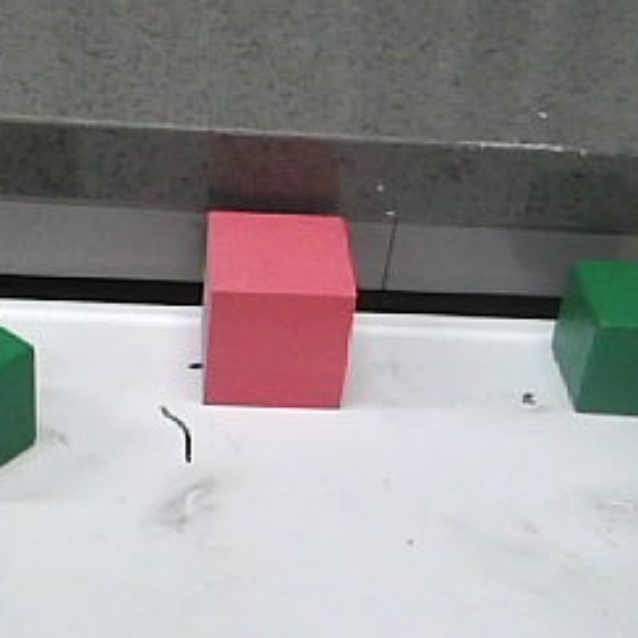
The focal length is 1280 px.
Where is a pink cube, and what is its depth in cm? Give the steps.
Pixel: (283, 268)
Endpoints: (276, 406), (283, 215)
Size in the image = √((283 - 276)² + (406 - 215)²) = 191 px
True size ≈ 8.1 cm
Depth = focal length × true size / size in the image = 1280 × 8.1 / 191 = 54.3 cm
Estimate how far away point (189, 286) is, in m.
0.603
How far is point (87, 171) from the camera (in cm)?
55.9
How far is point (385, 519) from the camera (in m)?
0.491
